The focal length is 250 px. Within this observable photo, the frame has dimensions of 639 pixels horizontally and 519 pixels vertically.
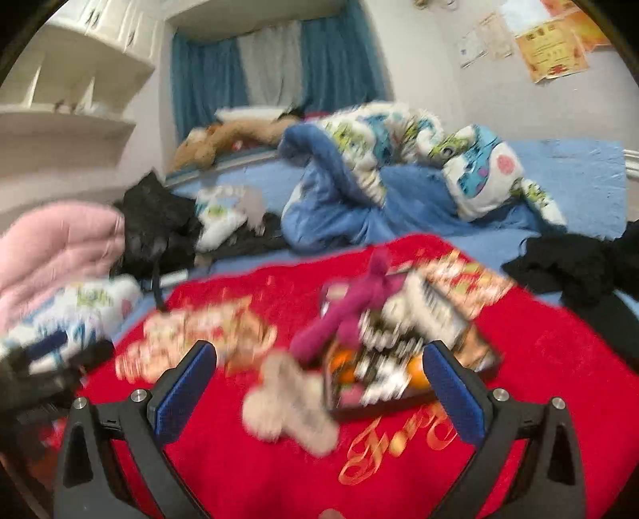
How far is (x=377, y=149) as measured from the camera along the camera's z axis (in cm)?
93.5

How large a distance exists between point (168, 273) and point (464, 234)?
1204 mm

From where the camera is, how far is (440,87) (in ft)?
3.496

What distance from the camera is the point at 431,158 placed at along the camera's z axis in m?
0.942

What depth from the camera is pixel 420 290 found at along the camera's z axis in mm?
299

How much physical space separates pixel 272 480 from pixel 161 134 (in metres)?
1.804

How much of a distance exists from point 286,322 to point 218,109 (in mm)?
2020

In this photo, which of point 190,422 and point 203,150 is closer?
point 190,422

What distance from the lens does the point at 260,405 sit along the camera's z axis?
0.222 meters

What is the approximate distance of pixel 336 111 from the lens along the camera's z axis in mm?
1717

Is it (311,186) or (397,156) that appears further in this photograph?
(397,156)

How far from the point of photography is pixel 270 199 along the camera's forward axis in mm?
1348

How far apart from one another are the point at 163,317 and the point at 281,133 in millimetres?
1044

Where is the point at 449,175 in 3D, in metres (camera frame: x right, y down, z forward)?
(0.537, -0.391, 0.848)

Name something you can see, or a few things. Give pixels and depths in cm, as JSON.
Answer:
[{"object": "dark tray", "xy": [399, 403], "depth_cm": 22.1}, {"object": "magenta plush toy", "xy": [356, 307], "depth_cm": 32.7}, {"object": "pale fluffy toy", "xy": [291, 407], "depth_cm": 22.1}]

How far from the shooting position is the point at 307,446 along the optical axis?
199 mm

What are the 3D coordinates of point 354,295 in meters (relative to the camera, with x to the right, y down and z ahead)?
(0.050, 0.034, 0.339)

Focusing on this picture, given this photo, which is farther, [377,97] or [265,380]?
[377,97]
